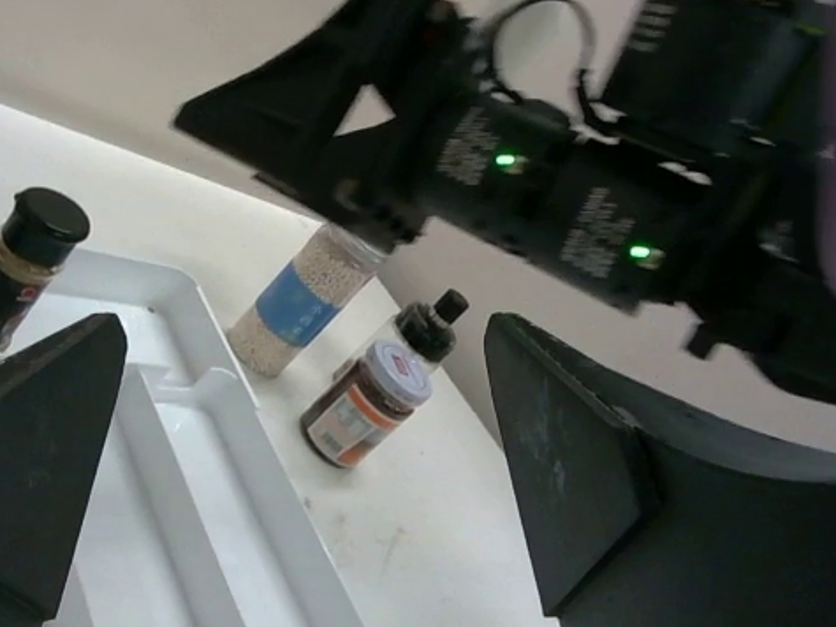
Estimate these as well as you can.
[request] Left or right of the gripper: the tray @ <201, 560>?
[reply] left
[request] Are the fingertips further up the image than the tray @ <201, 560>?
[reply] yes
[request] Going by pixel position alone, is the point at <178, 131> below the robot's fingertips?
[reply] no
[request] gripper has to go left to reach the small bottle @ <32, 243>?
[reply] yes
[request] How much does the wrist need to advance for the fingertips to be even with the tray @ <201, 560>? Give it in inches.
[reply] 0.9 in
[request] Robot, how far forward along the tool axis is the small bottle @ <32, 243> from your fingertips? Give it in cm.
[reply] 14.2 cm
